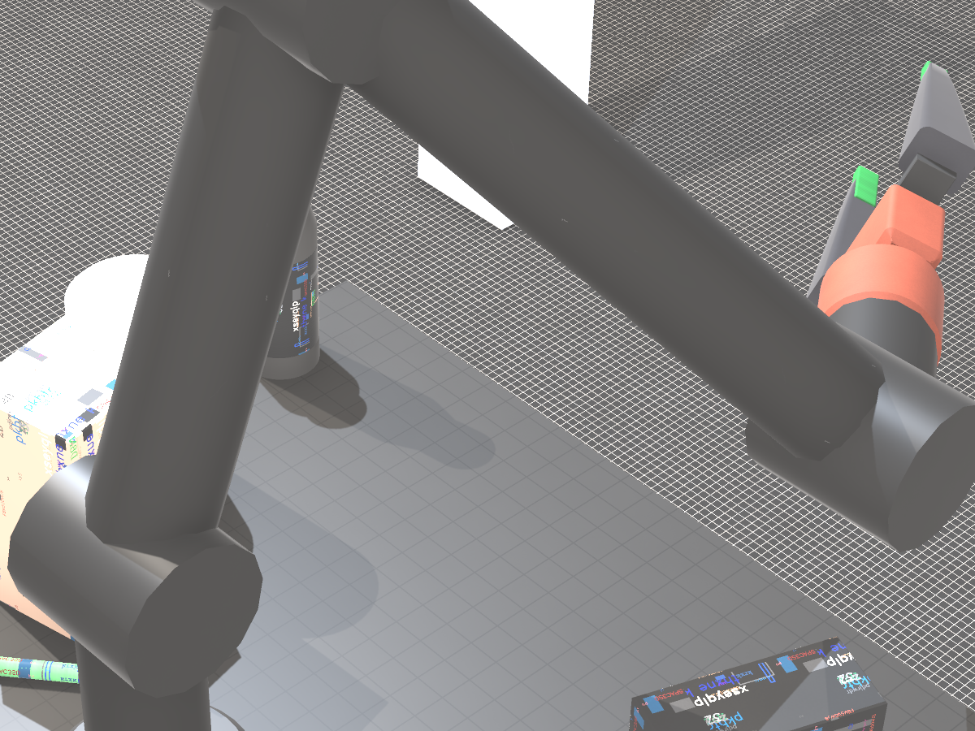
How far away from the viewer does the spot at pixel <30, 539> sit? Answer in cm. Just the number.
96

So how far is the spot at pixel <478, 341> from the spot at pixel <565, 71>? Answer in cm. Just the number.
37

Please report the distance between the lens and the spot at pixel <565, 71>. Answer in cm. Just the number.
294

